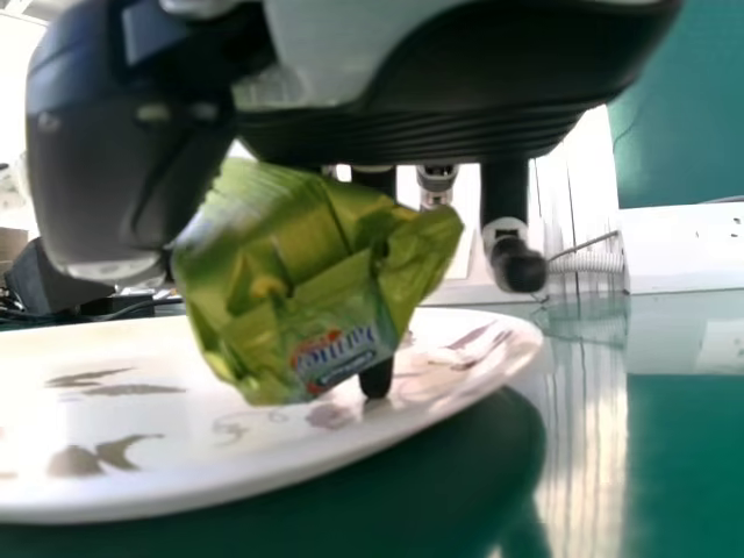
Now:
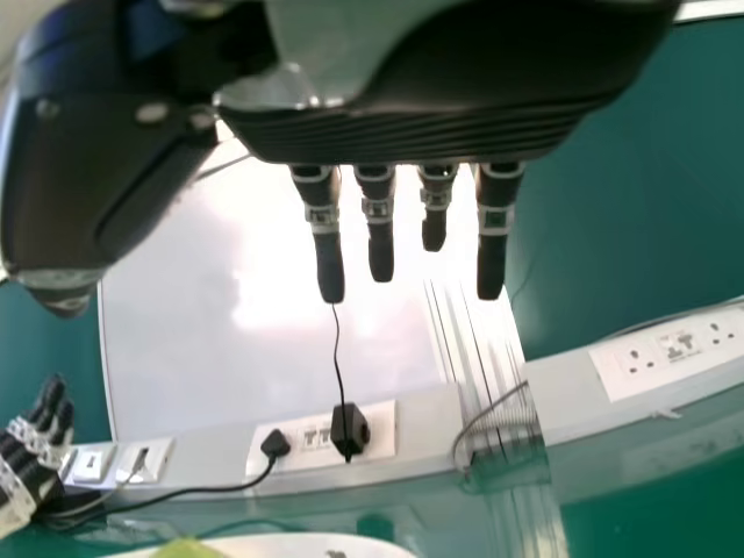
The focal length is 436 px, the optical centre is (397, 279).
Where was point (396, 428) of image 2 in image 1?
[471, 254]
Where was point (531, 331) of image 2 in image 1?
[631, 179]
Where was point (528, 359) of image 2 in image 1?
[622, 207]
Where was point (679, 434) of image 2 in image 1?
out of view
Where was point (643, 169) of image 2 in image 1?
out of view
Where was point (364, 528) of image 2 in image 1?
hidden
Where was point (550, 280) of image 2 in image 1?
[658, 129]
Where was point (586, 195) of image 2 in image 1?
[706, 51]
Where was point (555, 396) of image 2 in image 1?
[647, 246]
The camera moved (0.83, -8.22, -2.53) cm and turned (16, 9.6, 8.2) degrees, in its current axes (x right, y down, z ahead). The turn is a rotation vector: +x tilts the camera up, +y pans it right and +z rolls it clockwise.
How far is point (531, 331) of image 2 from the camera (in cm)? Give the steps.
In image 1: (631, 179)
Lens distortion: too large to triangulate
Depth by eye ≈ 57.2 cm
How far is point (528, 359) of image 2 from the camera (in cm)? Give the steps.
In image 1: (622, 207)
Lens distortion: too large to triangulate
Depth by eye ≈ 56.7 cm
